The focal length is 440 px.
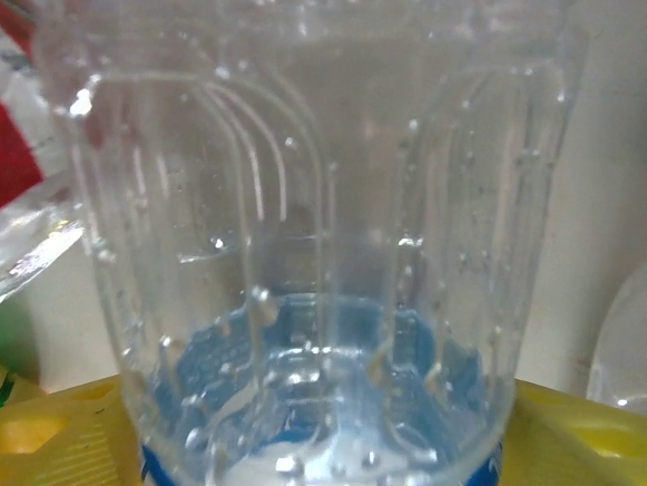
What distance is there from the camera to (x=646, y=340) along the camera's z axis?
0.379 feet

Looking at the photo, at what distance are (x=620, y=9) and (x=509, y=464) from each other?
88 millimetres

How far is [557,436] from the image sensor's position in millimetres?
68

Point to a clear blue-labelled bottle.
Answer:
[305, 227]

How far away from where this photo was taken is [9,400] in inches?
4.33

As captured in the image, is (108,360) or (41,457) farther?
(108,360)

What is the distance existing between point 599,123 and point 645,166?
1.5cm

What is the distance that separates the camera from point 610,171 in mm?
97

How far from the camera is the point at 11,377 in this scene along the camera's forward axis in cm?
11.6

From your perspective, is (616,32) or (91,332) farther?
(91,332)

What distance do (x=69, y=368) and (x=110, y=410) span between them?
5.9 centimetres

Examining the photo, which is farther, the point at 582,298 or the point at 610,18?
the point at 582,298

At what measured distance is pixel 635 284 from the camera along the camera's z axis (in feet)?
0.357

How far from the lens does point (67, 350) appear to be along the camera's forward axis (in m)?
0.118

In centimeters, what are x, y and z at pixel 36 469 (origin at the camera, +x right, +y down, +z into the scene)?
(-3.8, 3.0, 5.6)

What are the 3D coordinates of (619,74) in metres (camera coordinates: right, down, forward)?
(0.060, -0.034, 0.089)

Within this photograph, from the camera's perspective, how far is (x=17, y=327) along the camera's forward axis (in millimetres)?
115

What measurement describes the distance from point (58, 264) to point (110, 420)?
5.2 centimetres
